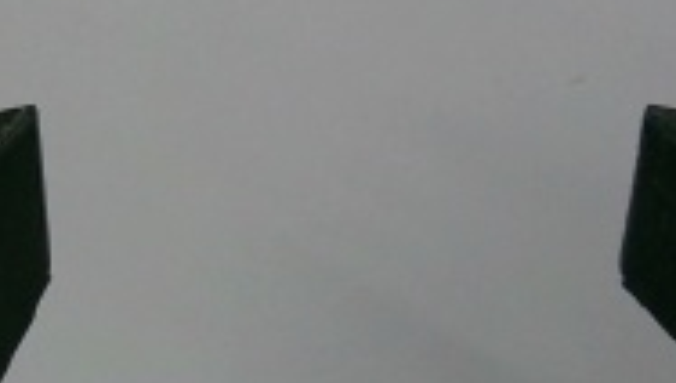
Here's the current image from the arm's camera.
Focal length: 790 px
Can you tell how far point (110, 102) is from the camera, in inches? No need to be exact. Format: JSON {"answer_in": 10}
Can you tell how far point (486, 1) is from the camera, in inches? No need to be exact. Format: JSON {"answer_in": 11}
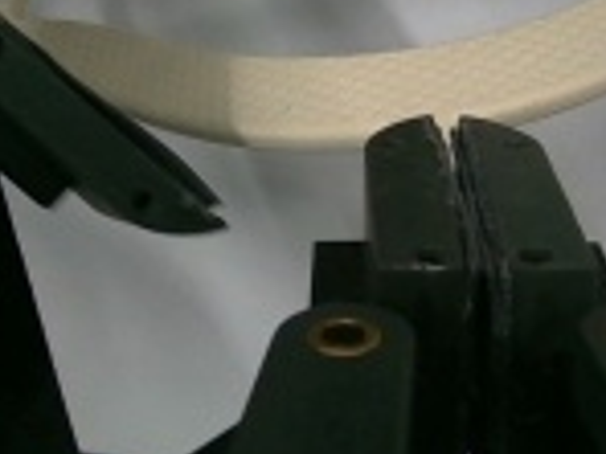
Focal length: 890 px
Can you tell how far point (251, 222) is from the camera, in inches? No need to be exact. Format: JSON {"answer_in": 7}
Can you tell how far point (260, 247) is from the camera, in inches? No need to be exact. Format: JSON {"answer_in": 6}
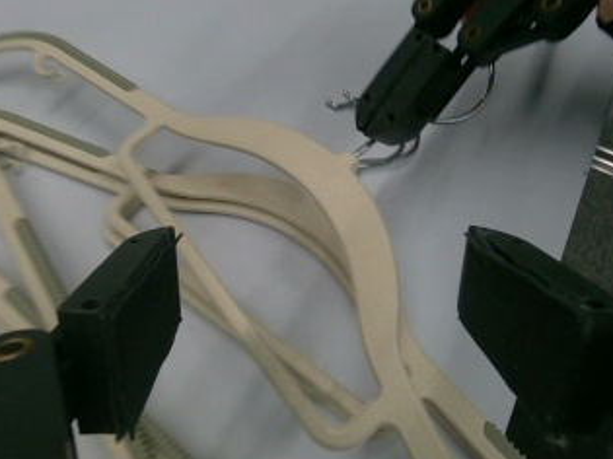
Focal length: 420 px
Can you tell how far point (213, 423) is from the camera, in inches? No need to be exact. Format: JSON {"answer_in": 6}
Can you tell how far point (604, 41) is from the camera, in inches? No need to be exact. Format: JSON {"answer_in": 11}
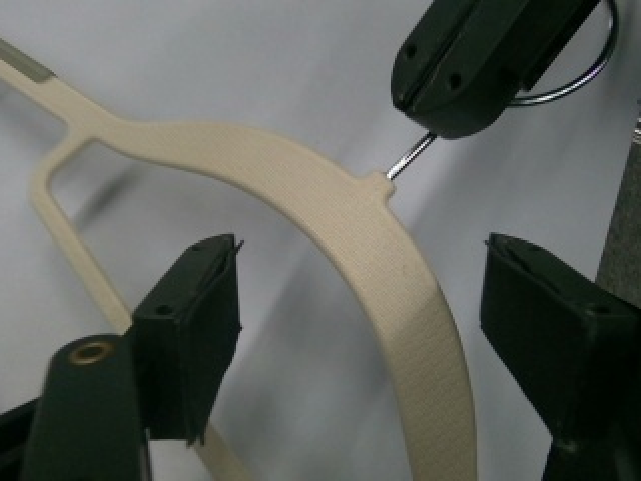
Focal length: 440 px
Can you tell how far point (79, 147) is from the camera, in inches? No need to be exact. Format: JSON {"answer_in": 6}
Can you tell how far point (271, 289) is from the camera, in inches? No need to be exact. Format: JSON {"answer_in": 5}
